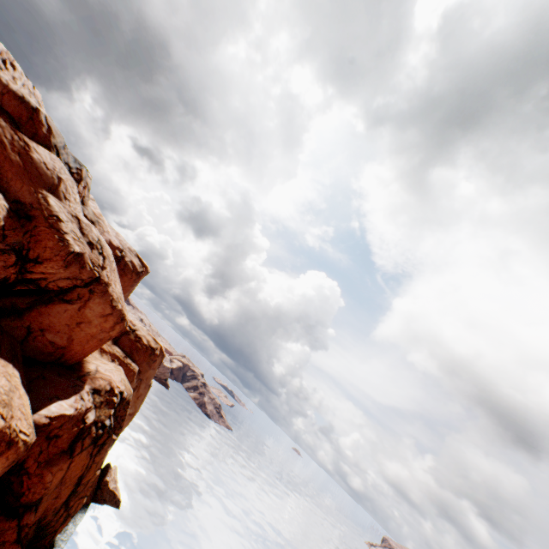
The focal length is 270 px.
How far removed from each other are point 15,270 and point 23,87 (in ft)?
76.9

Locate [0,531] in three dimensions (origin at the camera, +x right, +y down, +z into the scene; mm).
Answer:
(-20702, 19406, 20734)

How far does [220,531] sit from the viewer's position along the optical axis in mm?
57094

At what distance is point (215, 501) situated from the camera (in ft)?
219

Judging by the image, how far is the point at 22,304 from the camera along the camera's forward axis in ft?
82.1

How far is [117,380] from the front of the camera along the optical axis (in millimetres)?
33000

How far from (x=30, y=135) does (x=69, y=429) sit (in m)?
27.3

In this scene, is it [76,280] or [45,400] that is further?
[76,280]

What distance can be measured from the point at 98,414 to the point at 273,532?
78.7 m

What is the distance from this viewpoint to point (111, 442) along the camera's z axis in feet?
99.0

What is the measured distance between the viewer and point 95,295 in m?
29.2

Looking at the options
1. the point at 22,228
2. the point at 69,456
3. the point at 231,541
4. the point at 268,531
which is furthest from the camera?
the point at 268,531

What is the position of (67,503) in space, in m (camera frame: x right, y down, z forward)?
(-21.19, 23.38, 28.08)

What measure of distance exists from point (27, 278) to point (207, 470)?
257 ft

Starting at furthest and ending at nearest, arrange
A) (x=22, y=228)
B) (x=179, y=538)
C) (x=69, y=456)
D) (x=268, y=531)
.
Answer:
(x=268, y=531) > (x=179, y=538) > (x=69, y=456) > (x=22, y=228)

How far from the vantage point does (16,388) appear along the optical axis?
64.4 feet

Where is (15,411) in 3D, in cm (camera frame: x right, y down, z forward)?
(-1767, 931, 1869)

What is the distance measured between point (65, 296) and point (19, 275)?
15.7ft

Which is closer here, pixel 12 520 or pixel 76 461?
pixel 12 520

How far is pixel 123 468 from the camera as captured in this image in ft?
164

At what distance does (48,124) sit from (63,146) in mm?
2380

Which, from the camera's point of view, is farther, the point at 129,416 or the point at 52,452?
the point at 129,416

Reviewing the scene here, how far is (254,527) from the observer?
7081 cm
